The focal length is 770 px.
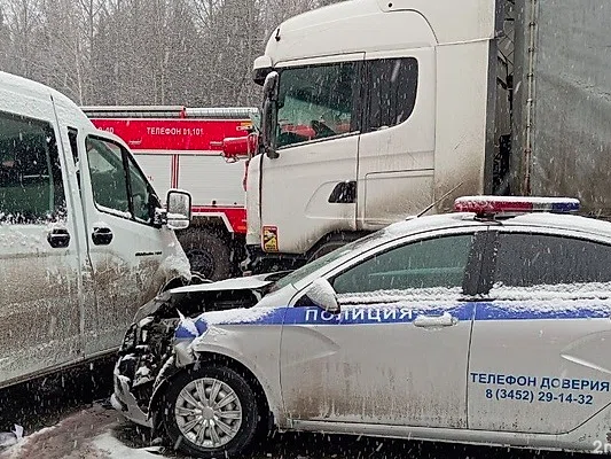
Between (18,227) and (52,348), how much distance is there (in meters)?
0.90

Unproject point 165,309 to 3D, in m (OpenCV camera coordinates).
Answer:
(-1.00, 0.57, 5.54)

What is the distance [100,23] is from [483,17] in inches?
1592

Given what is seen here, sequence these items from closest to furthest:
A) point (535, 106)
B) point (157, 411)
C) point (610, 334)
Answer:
point (610, 334), point (157, 411), point (535, 106)

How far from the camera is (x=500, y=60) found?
6.83m

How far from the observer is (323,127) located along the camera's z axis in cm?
728

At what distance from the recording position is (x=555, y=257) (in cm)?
452

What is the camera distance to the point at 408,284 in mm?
4666

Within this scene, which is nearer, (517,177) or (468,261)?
(468,261)

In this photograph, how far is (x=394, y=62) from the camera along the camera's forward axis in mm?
6978

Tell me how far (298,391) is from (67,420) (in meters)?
2.03

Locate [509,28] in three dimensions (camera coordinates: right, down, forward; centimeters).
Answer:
(180, -178, 677)

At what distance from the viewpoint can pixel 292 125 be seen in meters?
7.45

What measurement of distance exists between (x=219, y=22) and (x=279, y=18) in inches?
123

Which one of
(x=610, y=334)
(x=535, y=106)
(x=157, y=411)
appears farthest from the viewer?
(x=535, y=106)

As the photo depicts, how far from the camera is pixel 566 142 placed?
20.6 feet

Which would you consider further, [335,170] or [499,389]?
[335,170]

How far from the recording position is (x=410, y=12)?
6942mm

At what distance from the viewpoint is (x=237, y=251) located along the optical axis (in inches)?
481

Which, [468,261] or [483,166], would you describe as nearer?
[468,261]

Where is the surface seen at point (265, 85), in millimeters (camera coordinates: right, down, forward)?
(-390, -1401, 7532)

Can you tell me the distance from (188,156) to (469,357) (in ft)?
29.1

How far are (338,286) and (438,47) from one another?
3.01m
